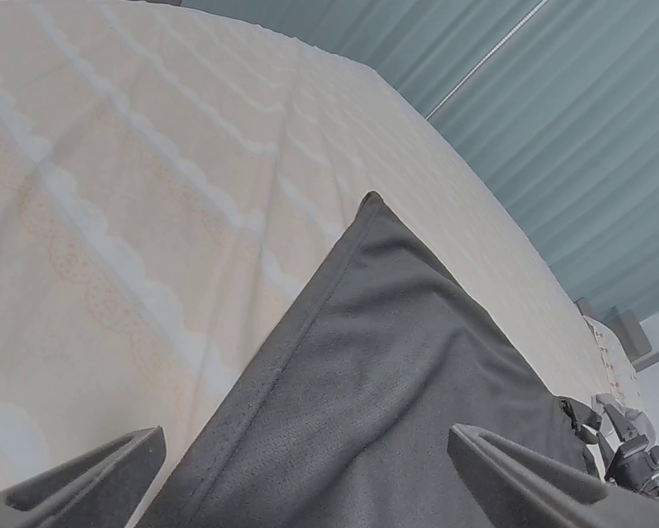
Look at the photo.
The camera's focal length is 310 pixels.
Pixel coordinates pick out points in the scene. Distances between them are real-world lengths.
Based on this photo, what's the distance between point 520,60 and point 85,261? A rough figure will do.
1689 millimetres.
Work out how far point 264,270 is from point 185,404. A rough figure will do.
88 millimetres.
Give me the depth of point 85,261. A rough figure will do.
110 millimetres.
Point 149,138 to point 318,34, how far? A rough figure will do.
1680 millimetres.
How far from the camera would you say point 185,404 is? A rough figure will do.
108 millimetres.
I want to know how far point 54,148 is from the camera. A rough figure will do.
125 millimetres.
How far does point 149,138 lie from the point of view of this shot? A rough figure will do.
177 millimetres.
